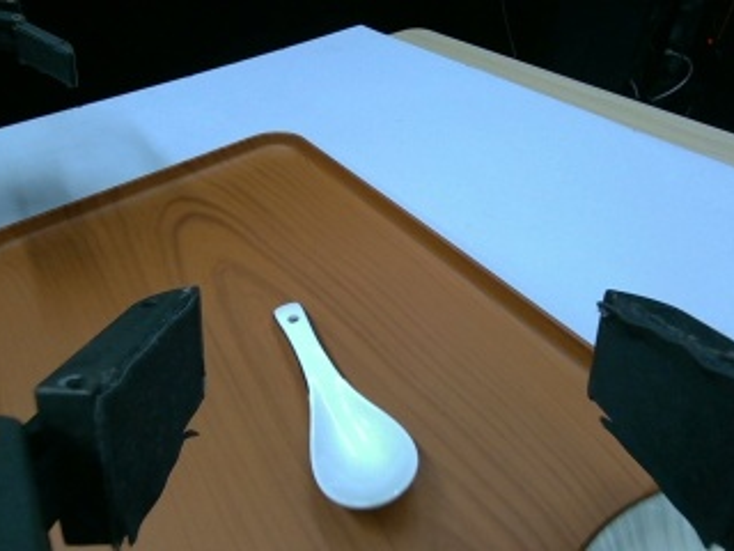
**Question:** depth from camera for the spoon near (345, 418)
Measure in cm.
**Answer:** 22.4 centimeters.

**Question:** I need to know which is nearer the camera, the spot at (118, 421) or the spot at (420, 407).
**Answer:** The spot at (118, 421).

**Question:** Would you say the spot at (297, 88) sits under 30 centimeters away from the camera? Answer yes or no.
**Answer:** No.

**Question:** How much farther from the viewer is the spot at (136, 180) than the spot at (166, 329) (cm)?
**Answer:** 31.3 centimeters.

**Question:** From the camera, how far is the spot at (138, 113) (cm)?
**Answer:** 51.0 centimeters.

